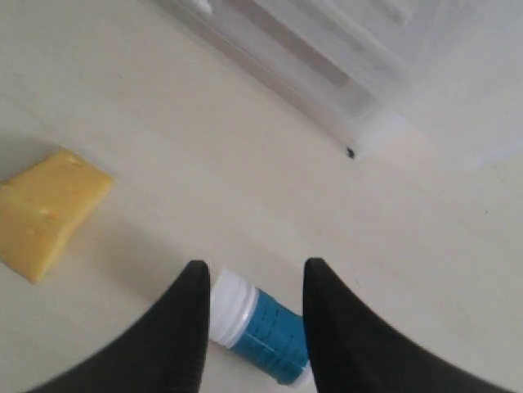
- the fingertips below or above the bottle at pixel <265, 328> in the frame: above
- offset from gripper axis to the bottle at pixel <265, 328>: 0.2 inches right, 3.2 inches down
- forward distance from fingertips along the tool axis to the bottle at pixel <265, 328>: 3.0 inches
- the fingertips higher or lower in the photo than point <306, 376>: higher
